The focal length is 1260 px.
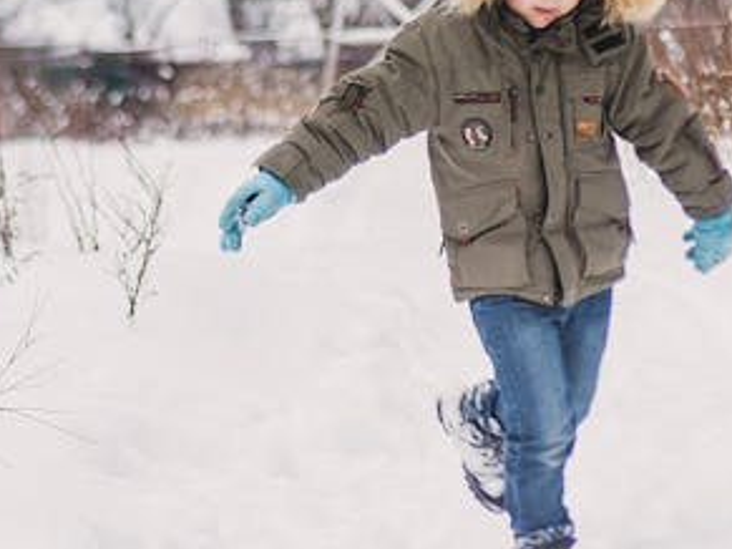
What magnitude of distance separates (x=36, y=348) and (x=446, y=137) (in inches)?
69.2

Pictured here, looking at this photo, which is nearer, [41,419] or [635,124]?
[635,124]

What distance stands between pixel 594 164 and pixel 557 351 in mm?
393

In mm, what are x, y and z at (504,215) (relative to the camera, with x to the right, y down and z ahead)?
(274, -117, 2475)

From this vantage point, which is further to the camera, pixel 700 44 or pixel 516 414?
pixel 700 44

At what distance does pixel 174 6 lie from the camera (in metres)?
42.1

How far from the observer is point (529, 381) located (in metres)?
2.53

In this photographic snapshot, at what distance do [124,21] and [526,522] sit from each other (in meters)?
41.8

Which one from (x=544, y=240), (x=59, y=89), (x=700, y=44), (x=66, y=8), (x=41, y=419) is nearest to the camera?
(x=544, y=240)

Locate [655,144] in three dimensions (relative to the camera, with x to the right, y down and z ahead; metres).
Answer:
(0.63, -0.28, 2.67)

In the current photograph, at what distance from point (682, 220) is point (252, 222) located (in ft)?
13.4

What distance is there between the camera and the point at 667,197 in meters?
6.88

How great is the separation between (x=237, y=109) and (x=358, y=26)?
18192 millimetres

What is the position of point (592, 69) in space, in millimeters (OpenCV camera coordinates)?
(459, -417, 2519)

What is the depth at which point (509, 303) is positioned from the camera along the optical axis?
8.27ft

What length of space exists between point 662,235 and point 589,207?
3533mm

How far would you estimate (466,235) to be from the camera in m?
2.51

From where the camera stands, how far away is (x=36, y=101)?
8917mm

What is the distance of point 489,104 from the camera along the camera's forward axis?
8.13 feet

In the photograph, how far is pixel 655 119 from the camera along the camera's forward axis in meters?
2.65

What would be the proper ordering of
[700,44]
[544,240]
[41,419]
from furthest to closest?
1. [700,44]
2. [41,419]
3. [544,240]

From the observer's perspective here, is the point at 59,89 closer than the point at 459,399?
No

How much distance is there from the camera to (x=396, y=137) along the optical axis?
256cm
